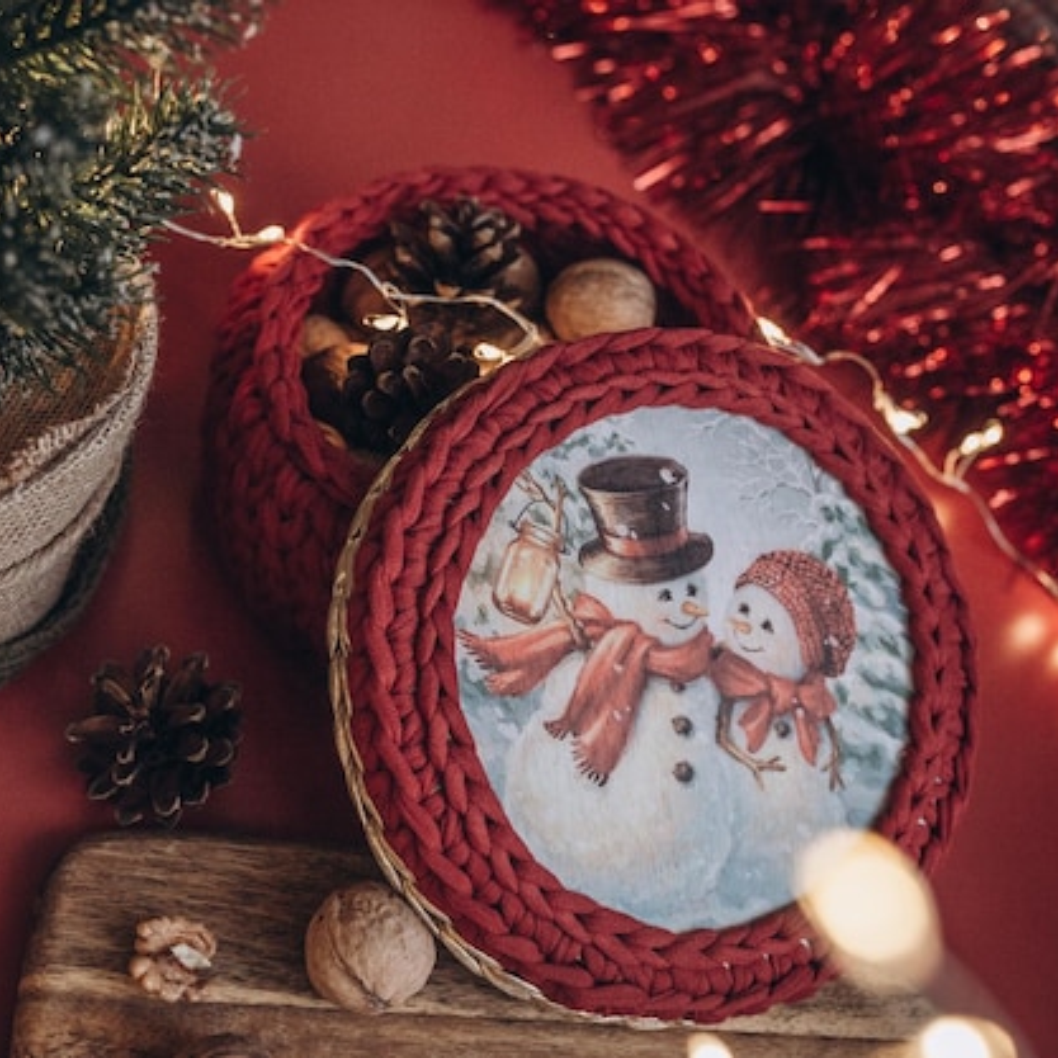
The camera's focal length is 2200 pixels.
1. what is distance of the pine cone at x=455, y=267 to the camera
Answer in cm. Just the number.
65.7
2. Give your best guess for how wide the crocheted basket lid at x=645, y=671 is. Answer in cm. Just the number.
17.9
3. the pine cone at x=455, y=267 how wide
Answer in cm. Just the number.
5.6
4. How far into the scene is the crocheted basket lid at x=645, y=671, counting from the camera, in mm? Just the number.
612
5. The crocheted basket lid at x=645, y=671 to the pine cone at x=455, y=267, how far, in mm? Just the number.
135
